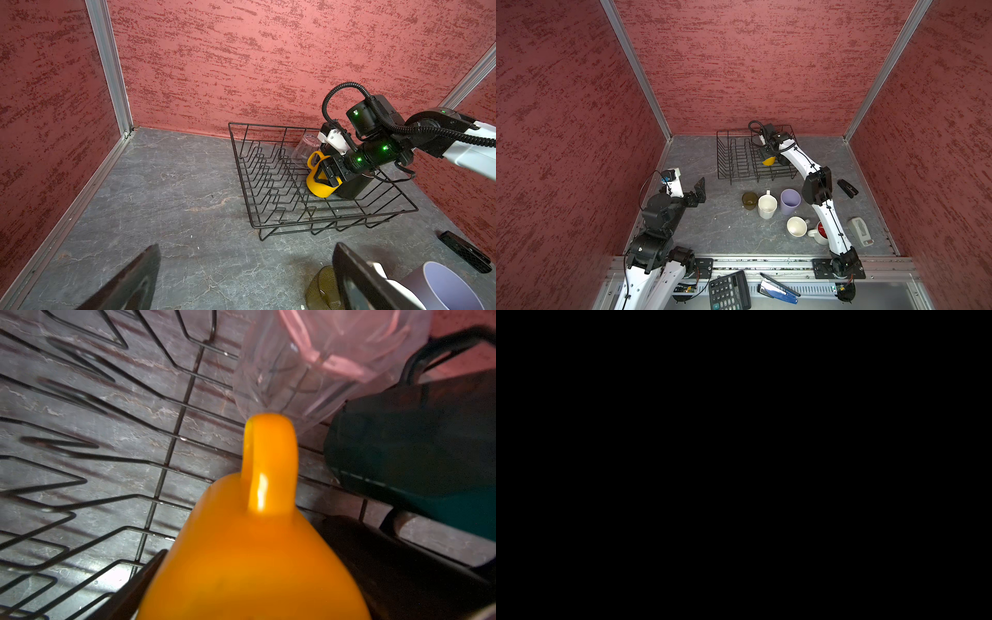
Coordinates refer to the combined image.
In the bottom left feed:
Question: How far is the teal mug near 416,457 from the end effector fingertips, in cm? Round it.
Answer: 10 centimeters

